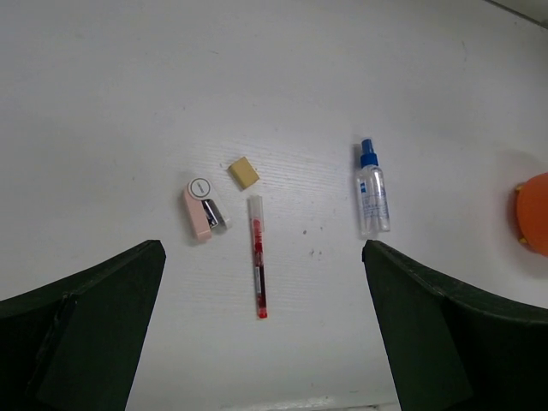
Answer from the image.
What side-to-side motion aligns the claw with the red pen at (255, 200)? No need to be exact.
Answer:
left: 2 centimetres
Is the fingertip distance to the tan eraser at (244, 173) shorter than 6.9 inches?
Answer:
no
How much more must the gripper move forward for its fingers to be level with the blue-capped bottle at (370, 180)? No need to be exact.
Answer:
23 centimetres
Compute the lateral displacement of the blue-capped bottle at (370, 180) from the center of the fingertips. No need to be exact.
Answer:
right: 13 centimetres
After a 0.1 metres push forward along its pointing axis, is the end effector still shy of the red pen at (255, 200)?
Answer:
yes
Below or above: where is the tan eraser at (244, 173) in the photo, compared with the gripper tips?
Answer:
above
